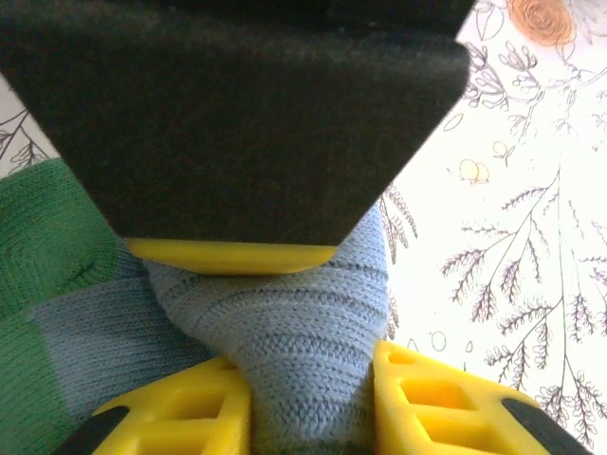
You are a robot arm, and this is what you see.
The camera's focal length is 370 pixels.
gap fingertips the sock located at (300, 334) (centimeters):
2.8
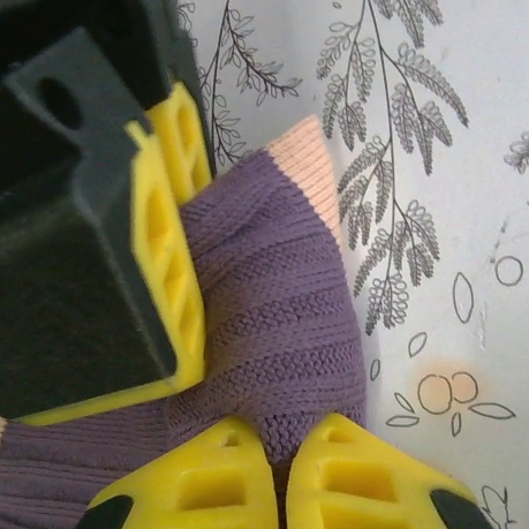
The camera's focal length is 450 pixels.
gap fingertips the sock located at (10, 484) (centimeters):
11.0
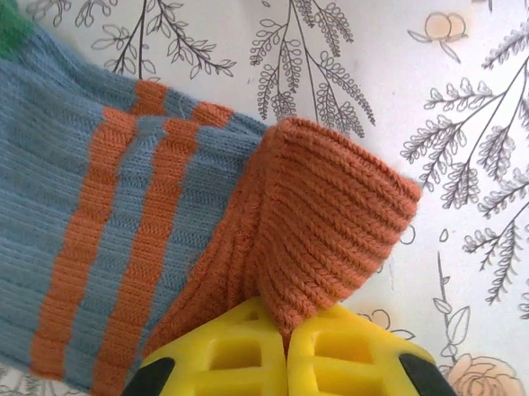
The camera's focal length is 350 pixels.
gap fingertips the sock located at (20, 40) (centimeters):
11.3
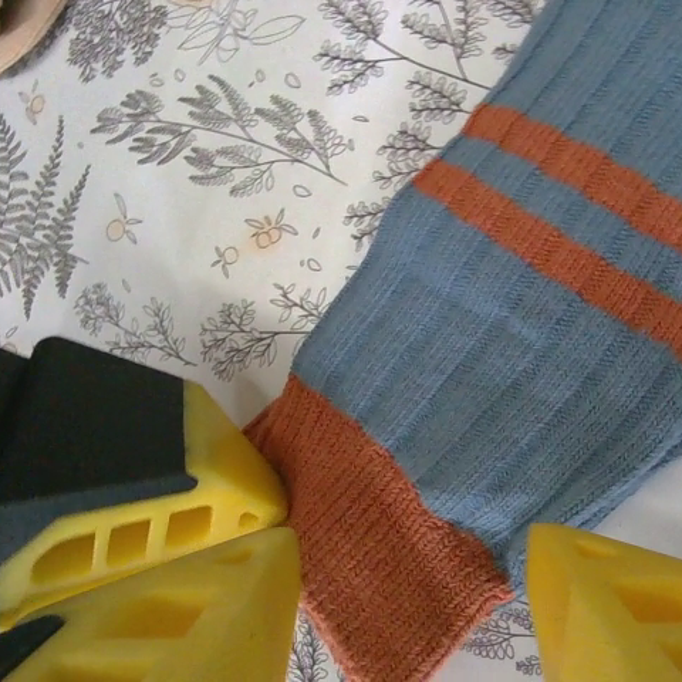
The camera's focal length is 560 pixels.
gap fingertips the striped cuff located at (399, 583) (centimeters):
4.2
